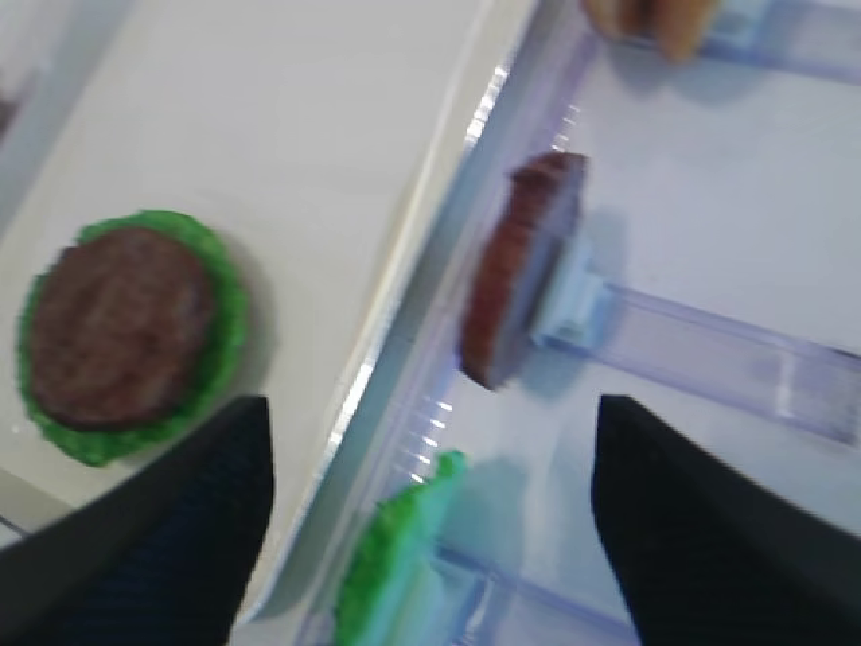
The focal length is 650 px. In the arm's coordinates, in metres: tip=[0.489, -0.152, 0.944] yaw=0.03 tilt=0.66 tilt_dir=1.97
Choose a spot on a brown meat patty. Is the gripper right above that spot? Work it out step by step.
Brown meat patty: at (124, 308)
Going straight down, the gripper lands at: (534, 449)
Gap right in the image: about -0.169 m
Gap up in the image: about 0.059 m
Image right, in the arm's axes = (cos(yaw), sin(yaw)) = (cos(0.03), sin(0.03)) = (1.000, 0.030)
Image up, in the arm's axes = (-sin(yaw), cos(yaw)) = (-0.030, 1.000)
Move = gap right * image right + gap up * image up = -0.169 * (1.000, 0.030) + 0.059 * (-0.030, 1.000) = (-0.171, 0.054) m
Target = tip + move = (0.489, -0.152) + (-0.171, 0.054) = (0.318, -0.098) m
Distance to move = sqrt((-0.171)^2 + 0.054^2) = 0.179 m
Lined up (within 0.02 m)? 0.179 >= 0.02, so no
